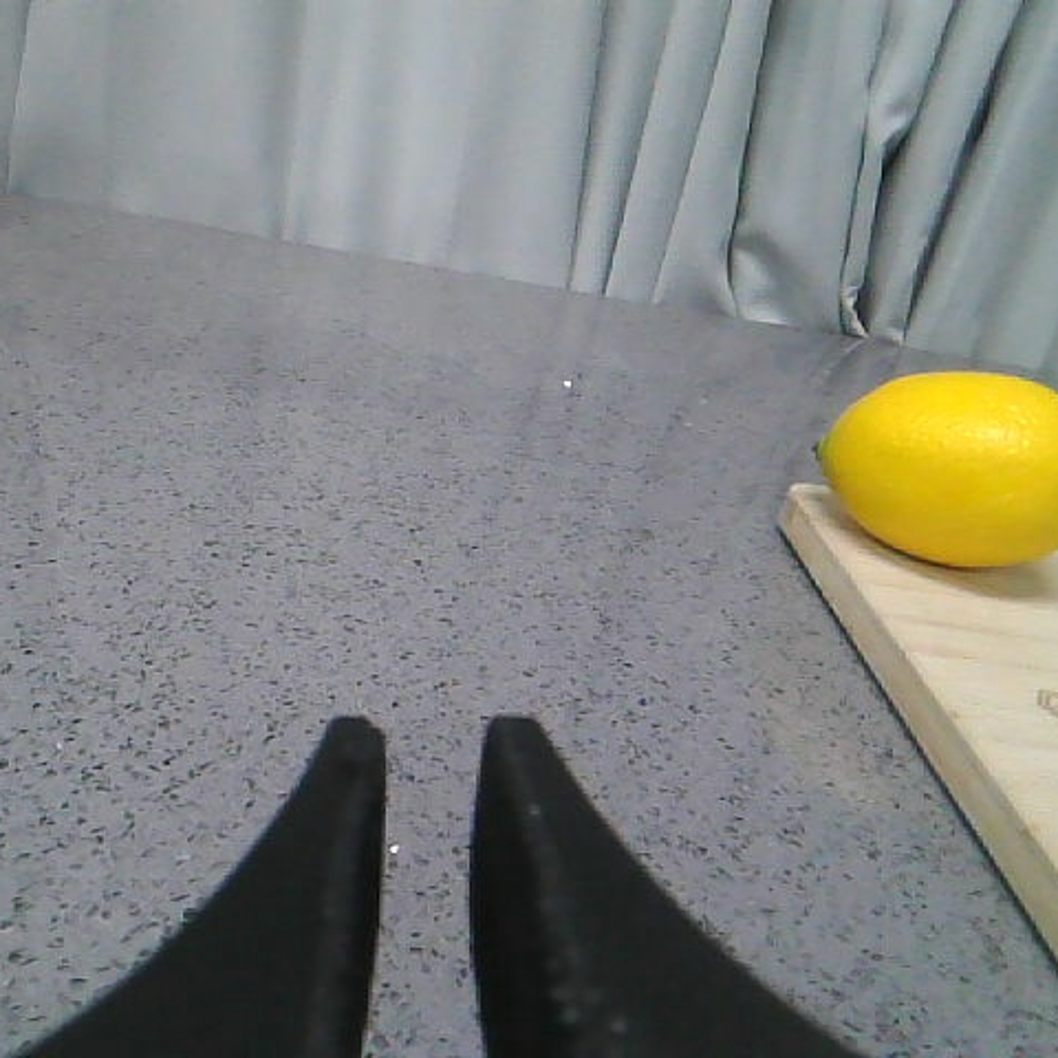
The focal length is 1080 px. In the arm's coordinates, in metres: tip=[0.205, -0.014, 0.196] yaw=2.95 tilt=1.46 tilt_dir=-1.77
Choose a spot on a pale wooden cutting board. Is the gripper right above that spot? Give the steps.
Pale wooden cutting board: pixel (1010, 666)
Going straight down, the gripper lands: below the picture
Offset right in the picture ≈ 0.184 m
Offset up in the picture ≈ 0.174 m
Picture right, in the arm's axes = (cos(yaw), sin(yaw)) = (cos(2.95), sin(2.95)) = (-0.982, 0.190)
Picture up, in the arm's axes = (-sin(yaw), cos(yaw)) = (-0.190, -0.982)
Move = offset right × picture right + offset up × picture up = 0.184 × (-0.982, 0.190) + 0.174 × (-0.190, -0.982) = (-0.214, -0.136) m
New position = tip + move = (0.205, -0.014) + (-0.214, -0.136) = (-0.009, -0.150) m
Distance to move = √((-0.214)² + (-0.136)²) = 0.254 m
Lined up (within 0.02 m)? 0.254 ≥ 0.02, so no
